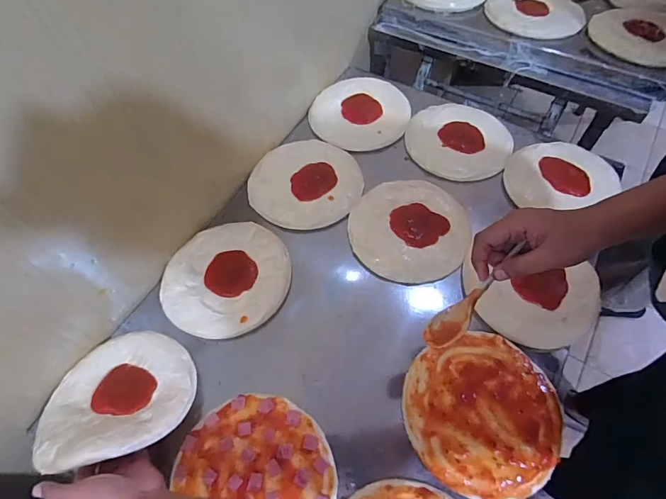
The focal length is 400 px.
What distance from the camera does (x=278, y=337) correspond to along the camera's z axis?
1067mm

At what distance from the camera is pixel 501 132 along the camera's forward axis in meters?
0.790

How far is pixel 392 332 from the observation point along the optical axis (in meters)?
1.151

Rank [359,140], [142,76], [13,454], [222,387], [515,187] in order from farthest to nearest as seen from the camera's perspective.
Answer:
[222,387] > [359,140] > [515,187] > [13,454] > [142,76]

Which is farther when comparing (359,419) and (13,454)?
(359,419)

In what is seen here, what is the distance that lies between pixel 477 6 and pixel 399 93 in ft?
0.913

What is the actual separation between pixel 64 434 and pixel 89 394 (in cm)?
6.8

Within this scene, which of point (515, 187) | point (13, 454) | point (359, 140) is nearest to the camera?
point (13, 454)

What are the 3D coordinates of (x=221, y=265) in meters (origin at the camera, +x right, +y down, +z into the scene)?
(-0.178, 0.025, 0.639)

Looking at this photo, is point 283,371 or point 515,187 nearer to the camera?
point 515,187

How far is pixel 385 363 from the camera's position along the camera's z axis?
1.123 meters

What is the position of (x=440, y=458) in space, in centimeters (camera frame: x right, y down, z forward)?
(13.3, 25.9, 49.6)

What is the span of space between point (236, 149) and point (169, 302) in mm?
296

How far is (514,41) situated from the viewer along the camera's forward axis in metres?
0.825

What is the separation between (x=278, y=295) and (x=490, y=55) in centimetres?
67.4

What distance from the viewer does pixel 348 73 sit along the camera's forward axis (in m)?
0.911

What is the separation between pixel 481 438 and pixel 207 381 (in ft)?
2.203

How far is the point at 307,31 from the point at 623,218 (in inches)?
30.97

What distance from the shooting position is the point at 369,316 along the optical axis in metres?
1.152

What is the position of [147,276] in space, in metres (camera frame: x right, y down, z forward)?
(-0.292, 0.042, 0.630)

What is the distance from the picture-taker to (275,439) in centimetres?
50.1

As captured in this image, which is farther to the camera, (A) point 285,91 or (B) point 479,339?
(A) point 285,91

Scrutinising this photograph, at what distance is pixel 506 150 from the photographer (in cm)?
76.2
